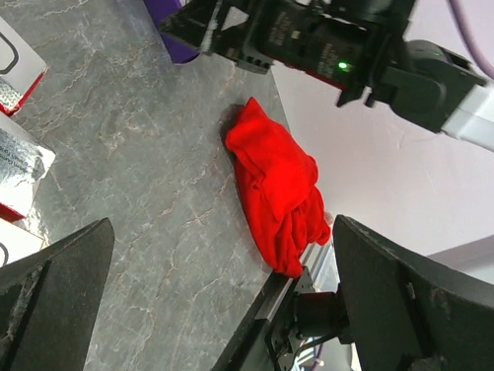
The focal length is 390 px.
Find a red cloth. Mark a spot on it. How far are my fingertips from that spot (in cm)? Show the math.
Where the fingertips would meet: at (222, 227), depth: about 14.9 cm
Red cloth: at (276, 175), depth: about 52.1 cm
Ahead = object depth - fingertip depth = 52.1 - 14.9 = 37.2 cm
Right of the fingertips: about 6.9 cm
Down from the fingertips: about -2.4 cm
Total distance = sqrt(ahead^2 + right^2 + down^2) = sqrt(37.2^2 + 6.9^2 + (-2.4)^2) = 37.9 cm
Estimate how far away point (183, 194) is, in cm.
41.2
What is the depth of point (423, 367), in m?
0.082
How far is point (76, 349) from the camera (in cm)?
11.4
